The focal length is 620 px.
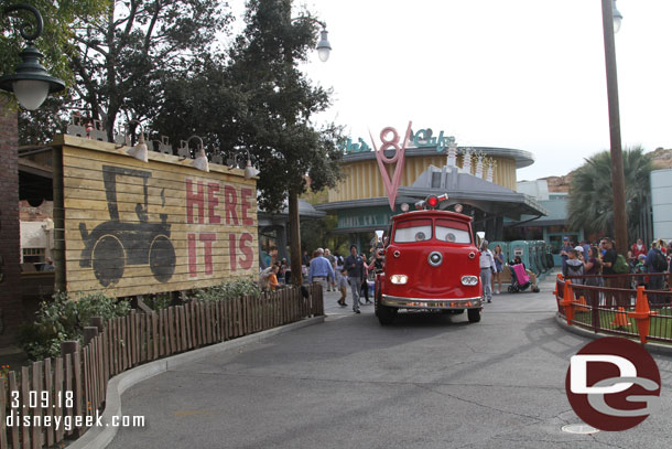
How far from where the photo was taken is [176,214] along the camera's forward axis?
1222cm

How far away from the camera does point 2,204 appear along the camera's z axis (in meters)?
11.6

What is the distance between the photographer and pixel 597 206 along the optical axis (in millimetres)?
35656

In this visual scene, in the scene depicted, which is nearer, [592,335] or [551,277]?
[592,335]

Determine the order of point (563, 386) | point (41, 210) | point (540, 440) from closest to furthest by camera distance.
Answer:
point (540, 440)
point (563, 386)
point (41, 210)

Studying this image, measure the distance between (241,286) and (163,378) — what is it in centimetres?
455

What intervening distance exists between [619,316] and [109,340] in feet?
28.8

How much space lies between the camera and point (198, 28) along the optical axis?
16.4 meters

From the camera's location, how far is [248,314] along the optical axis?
12.6m

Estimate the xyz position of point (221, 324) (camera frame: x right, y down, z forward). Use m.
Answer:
(-2.17, 1.91, 11.73)

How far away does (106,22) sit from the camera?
49.1 ft

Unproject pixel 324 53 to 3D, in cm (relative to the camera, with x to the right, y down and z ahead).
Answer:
(-31, -453, 1633)

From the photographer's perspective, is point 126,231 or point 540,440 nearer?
point 540,440

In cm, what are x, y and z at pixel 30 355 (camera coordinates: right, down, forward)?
(-443, 190, 891)

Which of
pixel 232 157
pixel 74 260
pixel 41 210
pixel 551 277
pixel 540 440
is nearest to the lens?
pixel 540 440

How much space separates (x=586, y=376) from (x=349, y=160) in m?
39.9

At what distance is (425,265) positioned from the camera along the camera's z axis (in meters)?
13.5

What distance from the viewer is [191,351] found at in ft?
34.7

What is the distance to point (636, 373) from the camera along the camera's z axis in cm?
566

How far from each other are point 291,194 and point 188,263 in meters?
5.85

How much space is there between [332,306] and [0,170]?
11.6m

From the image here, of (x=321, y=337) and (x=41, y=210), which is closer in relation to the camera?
(x=321, y=337)

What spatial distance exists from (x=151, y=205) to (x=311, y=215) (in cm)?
2379
